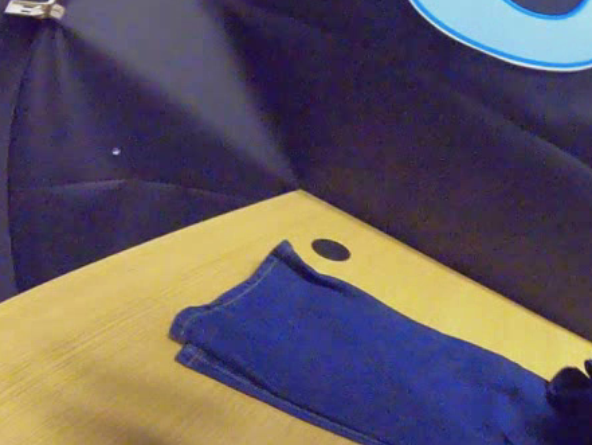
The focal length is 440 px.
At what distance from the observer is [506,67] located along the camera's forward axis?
428mm

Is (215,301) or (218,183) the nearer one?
(215,301)

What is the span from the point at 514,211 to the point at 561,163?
0.322ft

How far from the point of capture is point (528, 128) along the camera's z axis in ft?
1.455

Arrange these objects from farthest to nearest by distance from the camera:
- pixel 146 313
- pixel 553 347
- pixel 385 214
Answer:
1. pixel 385 214
2. pixel 553 347
3. pixel 146 313

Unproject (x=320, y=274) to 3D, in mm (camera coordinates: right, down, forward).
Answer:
(25, 63, 457)

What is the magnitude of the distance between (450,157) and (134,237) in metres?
0.486

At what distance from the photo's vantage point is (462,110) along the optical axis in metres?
0.481

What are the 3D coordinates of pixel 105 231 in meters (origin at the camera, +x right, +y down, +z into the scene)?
(-0.305, 0.007, 0.633)

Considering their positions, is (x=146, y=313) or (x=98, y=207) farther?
(x=98, y=207)

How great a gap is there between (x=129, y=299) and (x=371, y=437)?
0.253 metres

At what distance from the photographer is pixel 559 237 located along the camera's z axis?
0.478 m

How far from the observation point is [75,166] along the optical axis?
582mm

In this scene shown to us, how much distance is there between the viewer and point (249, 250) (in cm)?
49.9

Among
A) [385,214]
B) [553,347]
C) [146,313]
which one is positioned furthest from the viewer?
[385,214]

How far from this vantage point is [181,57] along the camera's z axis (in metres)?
0.583

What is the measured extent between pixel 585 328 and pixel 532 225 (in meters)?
0.213

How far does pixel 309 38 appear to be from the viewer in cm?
54.2

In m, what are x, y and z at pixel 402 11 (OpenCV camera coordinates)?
(0.106, -0.299, 0.464)

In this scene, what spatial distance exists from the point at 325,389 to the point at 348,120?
1.325 ft

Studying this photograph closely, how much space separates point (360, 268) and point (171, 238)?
9.24 inches

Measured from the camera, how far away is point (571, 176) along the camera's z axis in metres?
0.437

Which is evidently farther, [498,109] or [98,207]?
[98,207]
